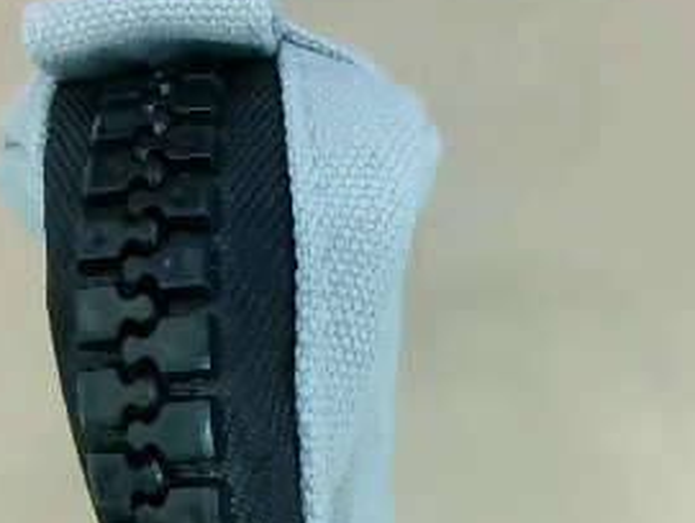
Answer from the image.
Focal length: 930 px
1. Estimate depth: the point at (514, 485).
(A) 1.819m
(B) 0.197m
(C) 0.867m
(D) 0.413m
D
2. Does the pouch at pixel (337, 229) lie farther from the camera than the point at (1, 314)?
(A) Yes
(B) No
B
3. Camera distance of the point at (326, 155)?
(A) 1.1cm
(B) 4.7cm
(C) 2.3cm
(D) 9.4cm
D
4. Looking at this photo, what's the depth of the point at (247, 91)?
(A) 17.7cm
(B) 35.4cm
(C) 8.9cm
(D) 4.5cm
C
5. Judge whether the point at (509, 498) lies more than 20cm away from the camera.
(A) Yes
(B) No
A
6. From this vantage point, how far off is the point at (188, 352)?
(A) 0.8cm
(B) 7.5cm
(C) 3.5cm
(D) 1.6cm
B
